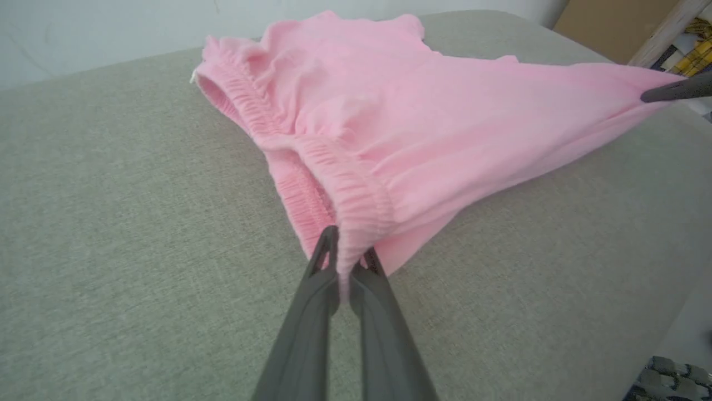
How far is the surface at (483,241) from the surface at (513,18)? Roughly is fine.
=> ~54 cm
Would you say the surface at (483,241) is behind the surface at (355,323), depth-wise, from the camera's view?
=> Yes
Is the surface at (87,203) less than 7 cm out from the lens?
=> No
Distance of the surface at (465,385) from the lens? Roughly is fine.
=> ~14 cm
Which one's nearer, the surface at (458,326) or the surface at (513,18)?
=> The surface at (458,326)
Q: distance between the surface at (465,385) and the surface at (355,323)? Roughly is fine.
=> ~6 cm
